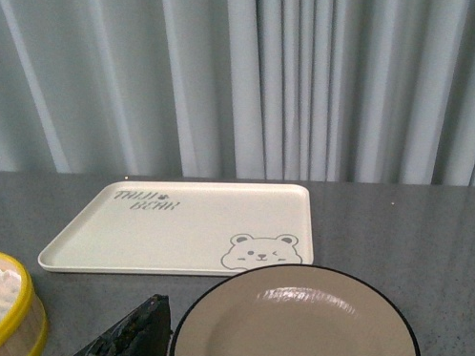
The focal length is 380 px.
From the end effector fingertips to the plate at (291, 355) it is 0.290 m.
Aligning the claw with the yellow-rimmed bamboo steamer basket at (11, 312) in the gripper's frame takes 0.261 m to the left and 0.178 m down.
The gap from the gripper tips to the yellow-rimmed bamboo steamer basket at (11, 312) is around 0.365 m.
